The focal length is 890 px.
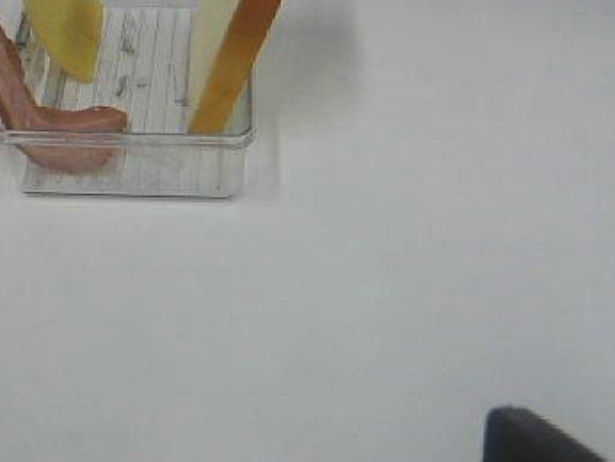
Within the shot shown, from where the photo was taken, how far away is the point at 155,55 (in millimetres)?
548

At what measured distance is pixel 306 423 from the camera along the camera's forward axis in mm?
388

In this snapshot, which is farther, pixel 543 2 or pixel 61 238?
pixel 543 2

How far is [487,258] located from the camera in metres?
0.459

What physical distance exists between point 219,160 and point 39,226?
10.0cm

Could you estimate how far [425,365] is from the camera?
0.414 m

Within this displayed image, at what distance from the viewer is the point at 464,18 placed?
0.590 meters

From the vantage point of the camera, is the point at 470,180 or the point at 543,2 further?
the point at 543,2

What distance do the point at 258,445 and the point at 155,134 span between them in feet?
0.532

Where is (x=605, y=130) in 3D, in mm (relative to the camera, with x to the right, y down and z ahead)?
(166, -56, 528)

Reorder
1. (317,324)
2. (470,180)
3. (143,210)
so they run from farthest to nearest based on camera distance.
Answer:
1. (470,180)
2. (143,210)
3. (317,324)

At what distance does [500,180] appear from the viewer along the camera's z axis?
19.53 inches

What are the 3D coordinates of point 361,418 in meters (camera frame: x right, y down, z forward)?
(0.023, 0.082, 0.393)

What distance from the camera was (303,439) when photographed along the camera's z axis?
0.383m

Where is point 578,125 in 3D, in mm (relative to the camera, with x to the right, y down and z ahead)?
(152, -60, 529)

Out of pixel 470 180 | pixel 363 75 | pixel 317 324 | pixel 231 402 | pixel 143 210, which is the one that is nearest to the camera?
pixel 231 402

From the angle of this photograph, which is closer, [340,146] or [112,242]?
[112,242]

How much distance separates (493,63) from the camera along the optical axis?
1.844ft

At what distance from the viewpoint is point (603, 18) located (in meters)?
0.598

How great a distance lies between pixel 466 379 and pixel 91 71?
0.287 meters

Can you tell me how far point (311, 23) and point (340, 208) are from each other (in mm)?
161

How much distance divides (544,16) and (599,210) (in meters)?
0.167

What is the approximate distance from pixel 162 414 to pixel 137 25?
0.284 m
